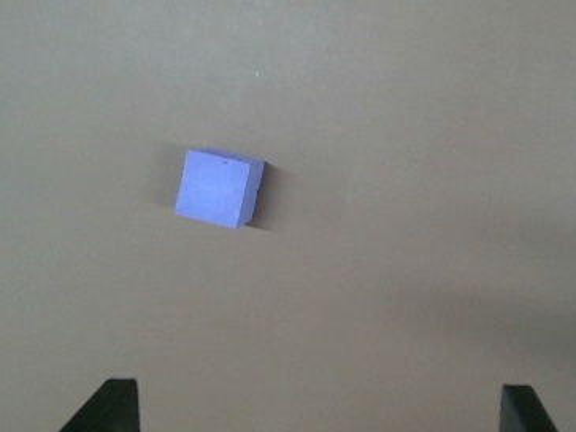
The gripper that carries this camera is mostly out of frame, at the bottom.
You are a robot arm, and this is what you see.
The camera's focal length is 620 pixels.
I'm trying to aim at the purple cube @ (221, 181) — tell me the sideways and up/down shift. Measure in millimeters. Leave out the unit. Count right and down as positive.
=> (-112, -31)
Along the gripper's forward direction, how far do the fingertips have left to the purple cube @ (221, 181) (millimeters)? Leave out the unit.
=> 383
